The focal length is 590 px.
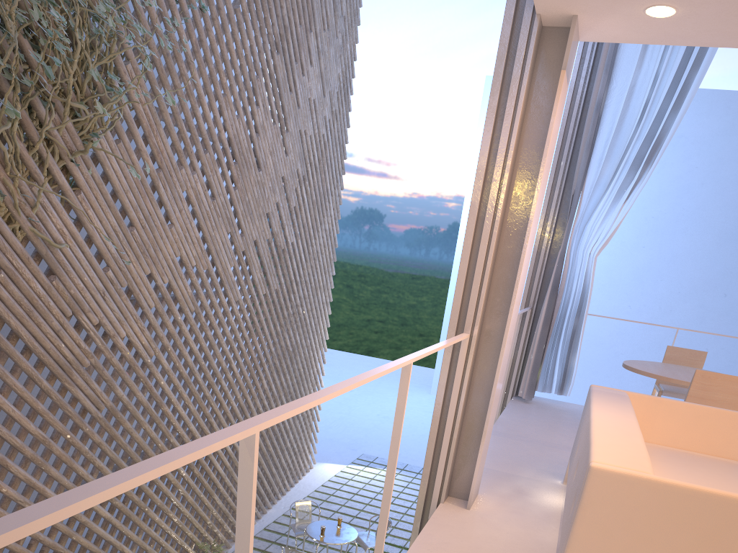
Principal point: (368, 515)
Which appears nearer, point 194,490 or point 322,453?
point 194,490

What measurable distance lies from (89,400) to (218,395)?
45.3 inches

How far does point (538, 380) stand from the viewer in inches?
129

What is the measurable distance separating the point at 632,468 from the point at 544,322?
224 cm

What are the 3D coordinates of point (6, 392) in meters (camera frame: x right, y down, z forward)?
(-1.25, -0.42, 2.05)

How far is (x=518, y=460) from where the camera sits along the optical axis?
89.0 inches

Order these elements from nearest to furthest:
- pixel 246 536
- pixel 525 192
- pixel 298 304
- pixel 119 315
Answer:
pixel 246 536 → pixel 525 192 → pixel 119 315 → pixel 298 304

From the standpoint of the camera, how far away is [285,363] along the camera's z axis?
4.71 metres

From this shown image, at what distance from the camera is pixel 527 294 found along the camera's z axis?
320 cm

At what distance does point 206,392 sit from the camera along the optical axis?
3370 millimetres

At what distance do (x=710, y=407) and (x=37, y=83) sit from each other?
2351 millimetres

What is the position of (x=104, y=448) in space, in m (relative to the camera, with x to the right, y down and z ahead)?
(-1.14, -0.29, 2.56)

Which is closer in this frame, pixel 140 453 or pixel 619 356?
pixel 140 453

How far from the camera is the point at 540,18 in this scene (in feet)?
4.28

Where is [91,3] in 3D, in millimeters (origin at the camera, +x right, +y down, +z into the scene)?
(-926, -1703, 1976)

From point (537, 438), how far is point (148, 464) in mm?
2352

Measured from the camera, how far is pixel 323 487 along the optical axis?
18.0 ft

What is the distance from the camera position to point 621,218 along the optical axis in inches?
117

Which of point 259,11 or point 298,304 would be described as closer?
point 259,11

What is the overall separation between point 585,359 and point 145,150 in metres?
7.79

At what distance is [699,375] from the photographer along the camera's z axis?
2.22 metres

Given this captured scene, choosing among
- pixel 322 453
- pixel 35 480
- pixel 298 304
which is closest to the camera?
pixel 35 480

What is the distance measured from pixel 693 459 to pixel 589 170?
6.39 feet
